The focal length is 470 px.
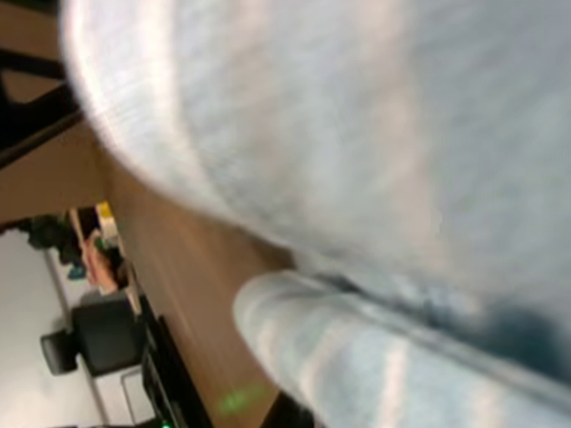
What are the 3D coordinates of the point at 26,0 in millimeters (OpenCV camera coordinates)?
(-83, -69, 157)

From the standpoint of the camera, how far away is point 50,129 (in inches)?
6.31

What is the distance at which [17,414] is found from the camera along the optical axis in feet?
8.553

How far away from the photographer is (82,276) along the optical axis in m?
2.374

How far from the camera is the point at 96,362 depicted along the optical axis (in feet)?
8.078

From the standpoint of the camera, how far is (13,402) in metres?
2.594

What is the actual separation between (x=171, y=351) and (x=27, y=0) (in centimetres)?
40.9

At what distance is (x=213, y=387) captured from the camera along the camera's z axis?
0.366 meters

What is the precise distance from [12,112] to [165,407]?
37.2cm

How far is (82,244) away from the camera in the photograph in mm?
2037

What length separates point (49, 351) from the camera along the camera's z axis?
8.313ft

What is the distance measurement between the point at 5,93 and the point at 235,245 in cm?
10.8

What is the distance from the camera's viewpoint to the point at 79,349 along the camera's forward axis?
8.328 ft

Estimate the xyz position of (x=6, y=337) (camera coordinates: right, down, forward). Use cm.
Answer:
(-144.7, 64.5, 254.0)

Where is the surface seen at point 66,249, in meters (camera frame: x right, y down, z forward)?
(-1.009, 0.168, 2.250)

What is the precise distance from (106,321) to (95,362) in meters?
0.234

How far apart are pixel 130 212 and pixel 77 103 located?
1.321 ft
